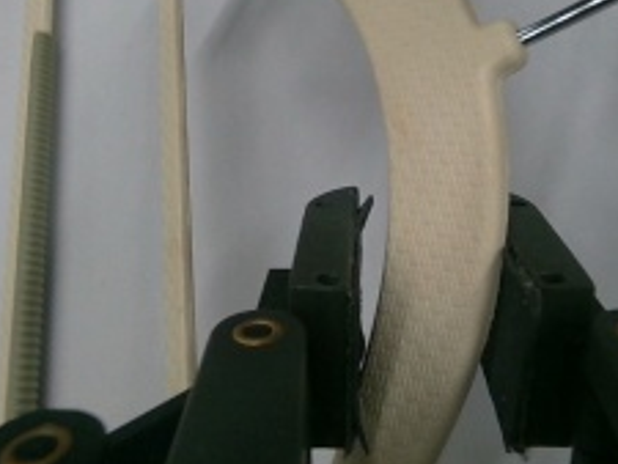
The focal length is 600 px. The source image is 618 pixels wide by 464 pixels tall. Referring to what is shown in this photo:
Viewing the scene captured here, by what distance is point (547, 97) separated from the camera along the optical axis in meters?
0.136

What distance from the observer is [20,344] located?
0.484 feet

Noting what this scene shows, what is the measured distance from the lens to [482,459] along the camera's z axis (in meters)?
0.116

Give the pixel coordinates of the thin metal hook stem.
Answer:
(575, 6)

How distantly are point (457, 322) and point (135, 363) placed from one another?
8.6cm

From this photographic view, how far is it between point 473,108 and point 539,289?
0.084 ft

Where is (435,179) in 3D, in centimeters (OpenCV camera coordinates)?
(1.7, -0.7, 8.0)

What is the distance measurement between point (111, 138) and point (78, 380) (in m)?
0.062

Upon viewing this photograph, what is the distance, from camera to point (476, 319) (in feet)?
0.255

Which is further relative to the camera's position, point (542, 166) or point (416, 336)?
point (542, 166)

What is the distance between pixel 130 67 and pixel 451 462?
13.0 centimetres

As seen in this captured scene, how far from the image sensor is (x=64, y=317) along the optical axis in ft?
0.484

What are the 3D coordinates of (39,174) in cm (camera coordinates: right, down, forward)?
(-7.1, -1.6, 16.3)

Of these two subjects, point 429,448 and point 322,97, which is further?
point 322,97

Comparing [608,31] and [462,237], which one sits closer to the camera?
[462,237]

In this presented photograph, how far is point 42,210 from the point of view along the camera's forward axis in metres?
0.159

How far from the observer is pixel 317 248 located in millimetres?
81

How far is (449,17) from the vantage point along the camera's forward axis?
8.1 centimetres
